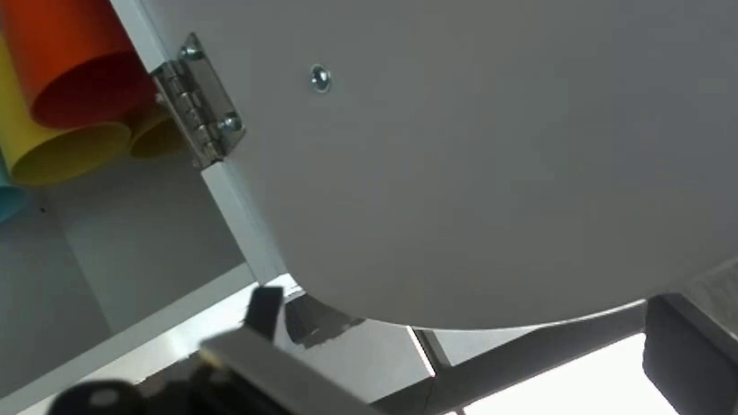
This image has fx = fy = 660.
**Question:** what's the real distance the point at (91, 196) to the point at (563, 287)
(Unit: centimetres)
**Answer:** Close to 44.4 centimetres.

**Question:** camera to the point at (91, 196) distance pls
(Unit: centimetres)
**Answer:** Maybe 53.5 centimetres.

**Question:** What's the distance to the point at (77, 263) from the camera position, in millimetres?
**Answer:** Looks like 541 millimetres.

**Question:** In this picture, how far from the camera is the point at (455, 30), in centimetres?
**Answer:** It's 19.7 centimetres away.

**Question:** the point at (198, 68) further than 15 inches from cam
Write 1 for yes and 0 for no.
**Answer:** 0

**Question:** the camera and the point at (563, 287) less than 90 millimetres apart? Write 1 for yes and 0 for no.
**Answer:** 0

